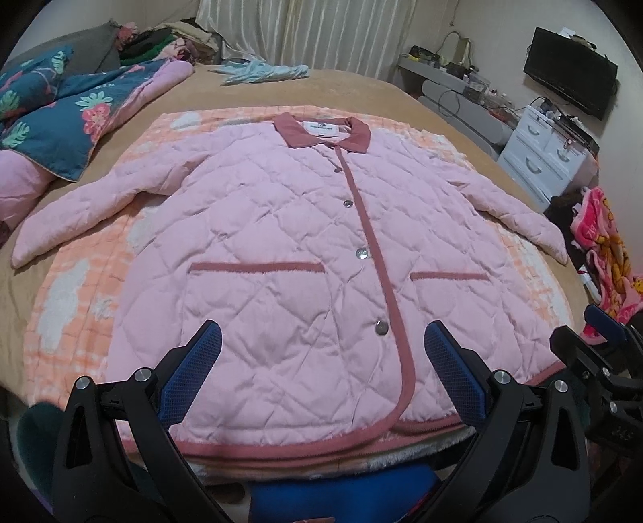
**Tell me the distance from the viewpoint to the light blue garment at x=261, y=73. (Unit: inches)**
about 36.0 in

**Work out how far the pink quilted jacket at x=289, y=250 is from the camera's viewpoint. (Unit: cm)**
about 27.8 cm

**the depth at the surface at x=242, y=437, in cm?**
about 15.7 cm

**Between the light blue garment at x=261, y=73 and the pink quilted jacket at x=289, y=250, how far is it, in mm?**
about 1099 mm

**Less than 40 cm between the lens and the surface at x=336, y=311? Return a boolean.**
true

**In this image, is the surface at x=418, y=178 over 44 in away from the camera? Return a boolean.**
false

